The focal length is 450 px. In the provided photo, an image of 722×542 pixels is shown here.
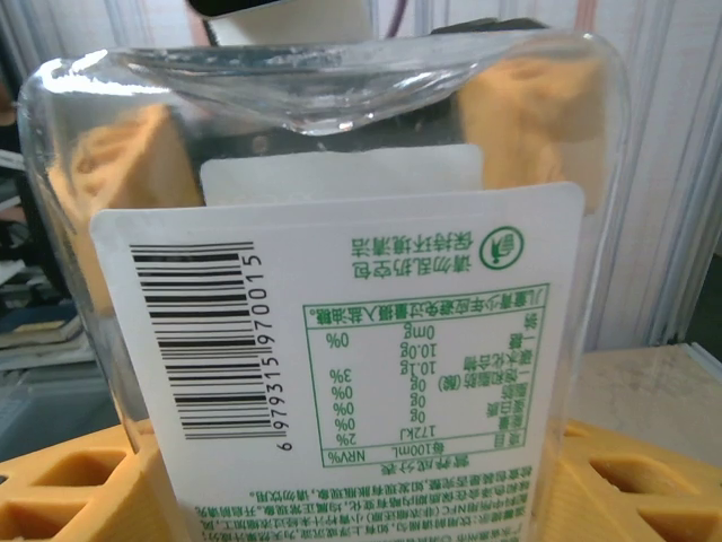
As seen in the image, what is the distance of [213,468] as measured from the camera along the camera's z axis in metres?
0.061

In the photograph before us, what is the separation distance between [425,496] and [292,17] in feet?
0.682

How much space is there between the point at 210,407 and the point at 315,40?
0.640 ft

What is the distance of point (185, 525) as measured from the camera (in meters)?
0.067

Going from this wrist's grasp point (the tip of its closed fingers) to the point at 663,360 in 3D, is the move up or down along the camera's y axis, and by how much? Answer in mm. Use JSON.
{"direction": "down", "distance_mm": 126}

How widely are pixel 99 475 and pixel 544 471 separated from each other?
0.230 feet

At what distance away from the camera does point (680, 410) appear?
0.664 m

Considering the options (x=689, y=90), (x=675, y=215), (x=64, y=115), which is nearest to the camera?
(x=64, y=115)

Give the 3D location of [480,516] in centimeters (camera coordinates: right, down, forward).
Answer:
(1.8, 3.7, 6.6)

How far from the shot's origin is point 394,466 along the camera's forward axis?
63mm

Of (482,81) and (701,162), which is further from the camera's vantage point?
(701,162)

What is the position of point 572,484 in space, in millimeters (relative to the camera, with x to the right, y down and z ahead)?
(31, 31, 63)

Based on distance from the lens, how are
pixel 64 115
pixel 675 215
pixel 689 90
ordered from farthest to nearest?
1. pixel 675 215
2. pixel 689 90
3. pixel 64 115

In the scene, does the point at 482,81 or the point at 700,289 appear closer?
the point at 482,81

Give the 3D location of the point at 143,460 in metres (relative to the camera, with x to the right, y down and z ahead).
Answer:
(-0.032, 0.029, 0.067)

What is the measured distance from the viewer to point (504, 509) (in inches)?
2.59

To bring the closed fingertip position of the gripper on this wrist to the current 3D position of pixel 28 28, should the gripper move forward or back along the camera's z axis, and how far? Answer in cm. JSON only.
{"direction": "forward", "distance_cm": 49.5}

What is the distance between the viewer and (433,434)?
0.200ft

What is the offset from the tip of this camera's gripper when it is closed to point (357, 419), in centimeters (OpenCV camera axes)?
(-0.1, -1.4, -3.4)

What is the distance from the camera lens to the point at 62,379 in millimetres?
822

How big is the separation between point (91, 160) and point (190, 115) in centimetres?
1.2

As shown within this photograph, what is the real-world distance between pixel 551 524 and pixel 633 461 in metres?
0.017

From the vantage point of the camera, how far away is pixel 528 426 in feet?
0.202

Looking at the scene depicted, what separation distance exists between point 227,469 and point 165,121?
4.6 centimetres

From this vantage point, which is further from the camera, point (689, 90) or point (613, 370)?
point (613, 370)

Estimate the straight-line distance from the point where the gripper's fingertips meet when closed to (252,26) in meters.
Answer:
0.193

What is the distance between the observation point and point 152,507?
6.3 centimetres
